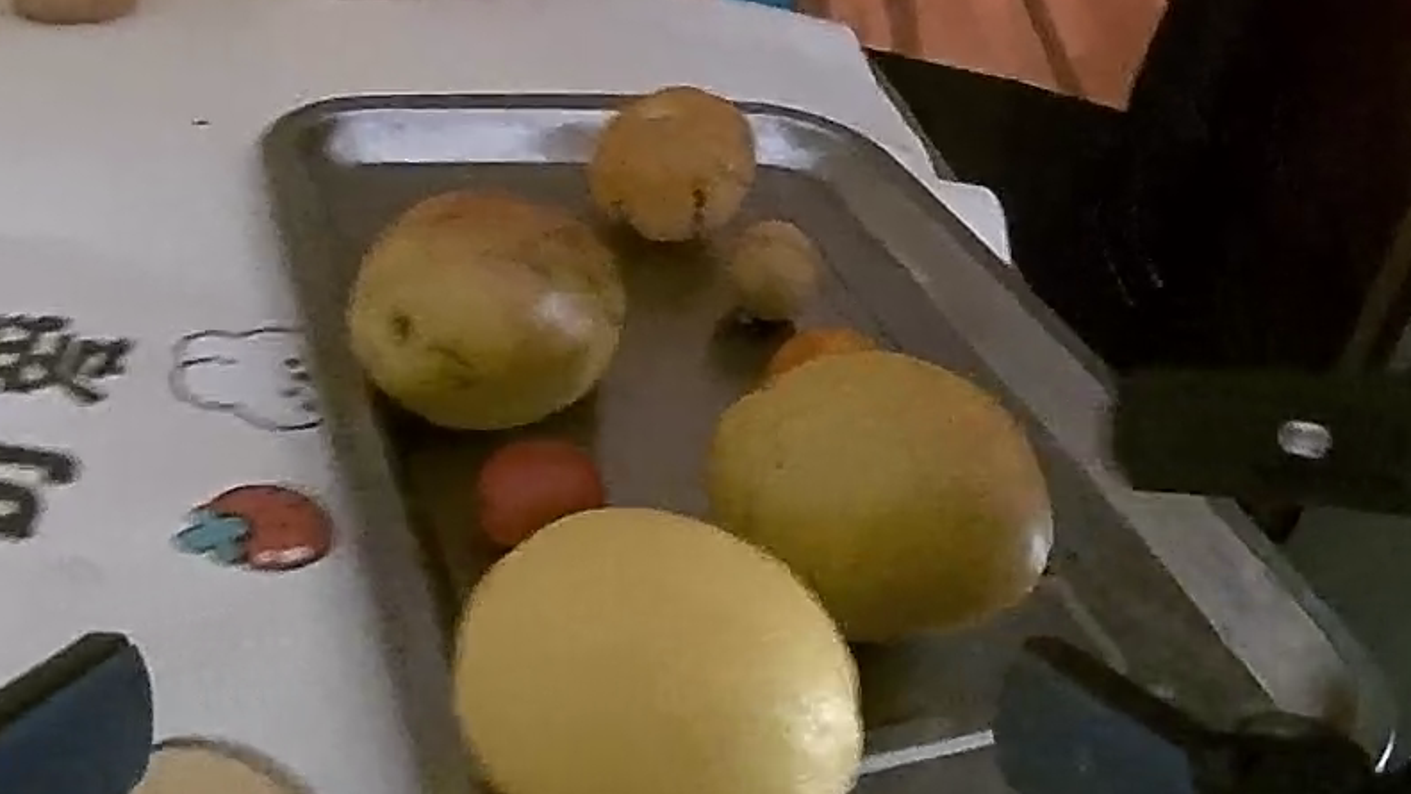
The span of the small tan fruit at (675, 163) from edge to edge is 0.04 m.
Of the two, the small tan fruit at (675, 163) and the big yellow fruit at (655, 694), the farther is the small tan fruit.
